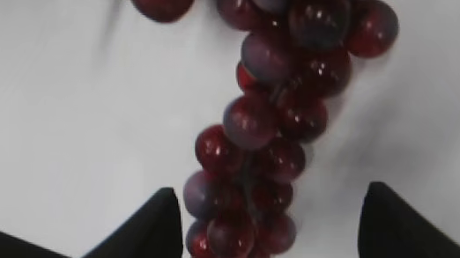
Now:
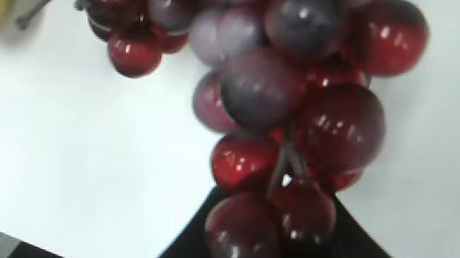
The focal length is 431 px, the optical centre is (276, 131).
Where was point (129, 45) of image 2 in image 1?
moved
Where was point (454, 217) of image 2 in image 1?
[459, 197]
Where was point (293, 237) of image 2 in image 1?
moved
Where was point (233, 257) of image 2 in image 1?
moved
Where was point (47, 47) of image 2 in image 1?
out of view
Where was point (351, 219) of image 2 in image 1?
on the gripper
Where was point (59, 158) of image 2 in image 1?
out of view
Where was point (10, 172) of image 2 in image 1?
out of view
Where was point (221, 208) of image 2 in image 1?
on the gripper
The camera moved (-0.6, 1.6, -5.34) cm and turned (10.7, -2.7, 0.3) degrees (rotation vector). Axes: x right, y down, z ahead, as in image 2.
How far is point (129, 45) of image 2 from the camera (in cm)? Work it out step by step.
In image 1: it moved, so can't triangulate
Depth ≈ 13.7 cm
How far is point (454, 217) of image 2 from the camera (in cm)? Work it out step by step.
In image 1: (459, 197)
Lens distortion: small
Without the rotation = (459, 197) rotated by (-10.7, 2.7, -0.3) degrees = (494, 284)
Shift in y = 284 − 217 = 67 px
Pixels from centre = 284 − 131 = 153 px
Depth = (focal length × move down − pixels from centre × move ahead) / shift = (431 × 1.6 − 153 × (-5.34)) / 67 = (689.6 − (-817.02)) / 67 = 1506.62 / 67 = 22.5 cm
